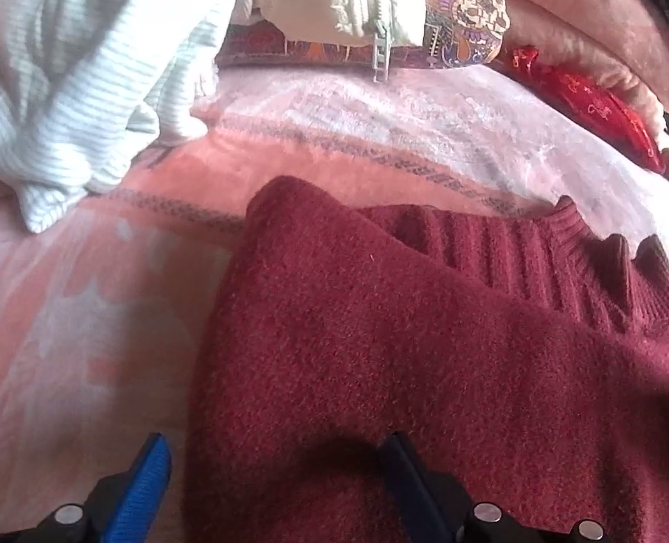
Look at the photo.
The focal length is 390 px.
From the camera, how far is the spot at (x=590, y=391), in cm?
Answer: about 13.1 centimeters
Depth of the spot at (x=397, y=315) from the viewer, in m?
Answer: about 0.142 meters
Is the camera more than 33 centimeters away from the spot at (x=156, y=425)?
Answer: no
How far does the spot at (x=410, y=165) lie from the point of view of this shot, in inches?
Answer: about 10.5 inches
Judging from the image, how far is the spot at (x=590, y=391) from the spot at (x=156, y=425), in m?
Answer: about 0.183 meters
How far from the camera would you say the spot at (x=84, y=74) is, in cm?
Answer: about 15.7 centimeters
